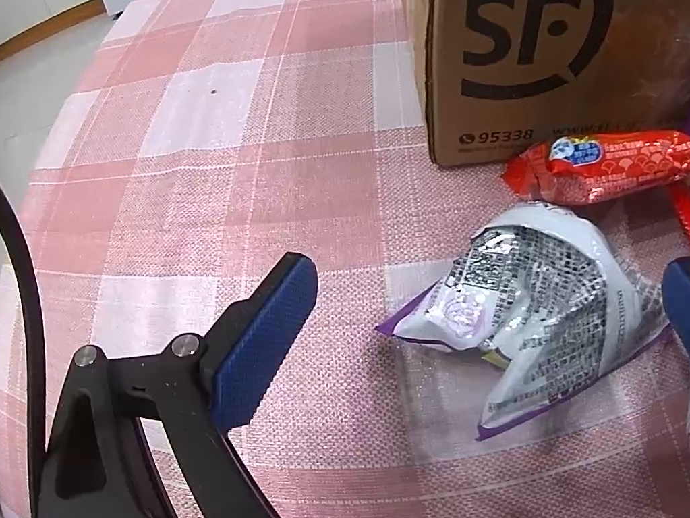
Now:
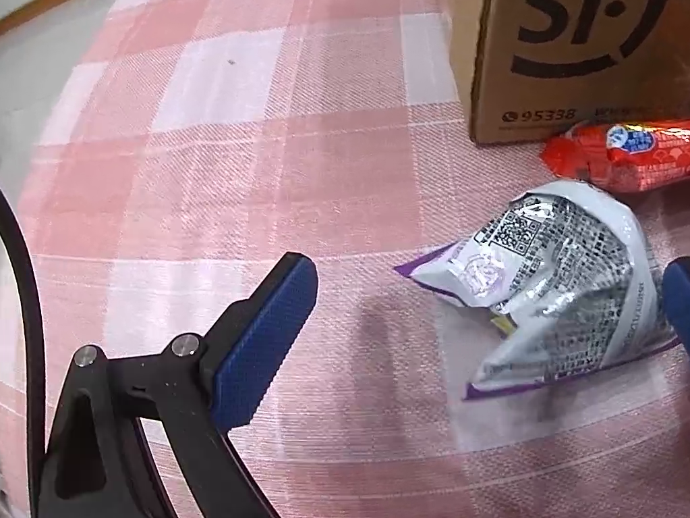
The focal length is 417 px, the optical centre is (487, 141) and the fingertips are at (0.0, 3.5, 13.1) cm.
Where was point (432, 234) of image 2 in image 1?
[393, 254]
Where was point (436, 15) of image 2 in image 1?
[405, 42]
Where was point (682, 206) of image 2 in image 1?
[646, 220]
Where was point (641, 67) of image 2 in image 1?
[593, 85]
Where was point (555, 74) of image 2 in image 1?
[506, 96]
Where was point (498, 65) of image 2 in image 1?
[448, 89]
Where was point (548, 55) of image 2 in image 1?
[496, 77]
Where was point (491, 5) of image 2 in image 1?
[433, 30]
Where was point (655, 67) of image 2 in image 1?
[609, 84]
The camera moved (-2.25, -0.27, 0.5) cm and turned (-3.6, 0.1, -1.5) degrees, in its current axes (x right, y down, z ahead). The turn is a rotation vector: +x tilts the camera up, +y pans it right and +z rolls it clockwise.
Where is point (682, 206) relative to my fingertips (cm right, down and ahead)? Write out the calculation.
Same point in image 1: (646, 220)
Lens distortion: too large to triangulate
Estimated depth ~ 21.9 cm
Right of the camera ~ 11.2 cm
Down from the camera ~ 3.7 cm
Offset = (right, down, depth) - fingertips = (11.2, 3.7, 21.9) - (0.0, 3.5, 13.1) = (11.2, 0.2, 8.8) cm
If I closed now, would that point be between the fingertips? no
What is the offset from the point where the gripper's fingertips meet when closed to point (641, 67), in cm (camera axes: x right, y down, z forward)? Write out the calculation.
Same point in image 1: (593, 85)
Lens distortion: too large to triangulate
Estimated depth ~ 19.4 cm
Right of the camera ~ 7.6 cm
Down from the camera ~ -3.7 cm
Offset = (right, down, depth) - fingertips = (7.6, -3.7, 19.4) - (0.0, 3.5, 13.1) = (7.6, -7.2, 6.3) cm
If I closed now, would that point be between the fingertips? no
